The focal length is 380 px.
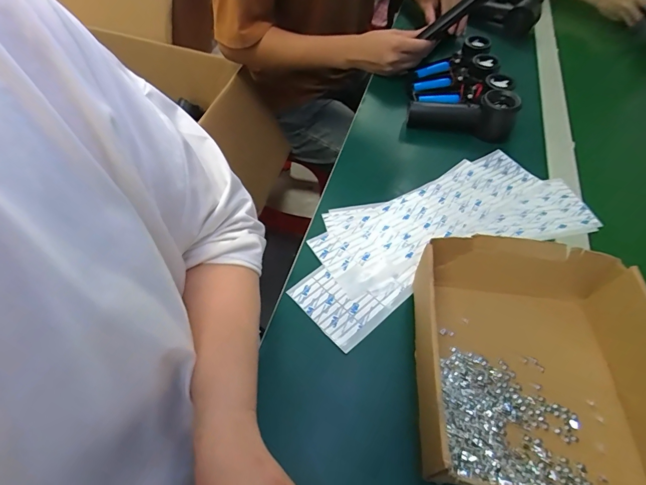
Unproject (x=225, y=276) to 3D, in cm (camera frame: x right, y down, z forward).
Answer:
(-8.6, 3.0, 33.7)

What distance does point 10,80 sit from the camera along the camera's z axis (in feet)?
0.61

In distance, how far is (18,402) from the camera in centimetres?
19.3

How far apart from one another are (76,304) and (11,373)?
41 millimetres

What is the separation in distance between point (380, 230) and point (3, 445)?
1.264ft

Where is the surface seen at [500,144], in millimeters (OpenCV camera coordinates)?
(275, -152, 595)

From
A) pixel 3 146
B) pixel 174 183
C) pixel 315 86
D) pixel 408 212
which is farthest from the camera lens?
pixel 315 86

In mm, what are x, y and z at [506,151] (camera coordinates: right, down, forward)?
(282, -141, 589)

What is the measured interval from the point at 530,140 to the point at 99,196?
574 mm

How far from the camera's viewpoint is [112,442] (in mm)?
246

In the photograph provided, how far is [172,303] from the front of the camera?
0.28 metres

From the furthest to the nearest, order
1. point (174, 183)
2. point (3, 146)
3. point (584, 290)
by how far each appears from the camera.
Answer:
point (584, 290) → point (174, 183) → point (3, 146)

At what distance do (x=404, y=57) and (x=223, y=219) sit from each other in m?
0.48

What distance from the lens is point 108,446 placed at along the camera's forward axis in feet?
0.80

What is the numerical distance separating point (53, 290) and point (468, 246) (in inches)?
14.20

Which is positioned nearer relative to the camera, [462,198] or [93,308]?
[93,308]

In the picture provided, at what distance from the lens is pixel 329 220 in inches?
19.12

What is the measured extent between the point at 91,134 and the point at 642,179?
1.63m

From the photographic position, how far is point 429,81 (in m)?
0.65

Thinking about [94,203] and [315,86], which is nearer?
[94,203]

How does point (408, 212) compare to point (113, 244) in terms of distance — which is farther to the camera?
point (408, 212)

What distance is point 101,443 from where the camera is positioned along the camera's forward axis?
239 millimetres

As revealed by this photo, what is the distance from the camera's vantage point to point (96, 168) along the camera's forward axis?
0.23 metres
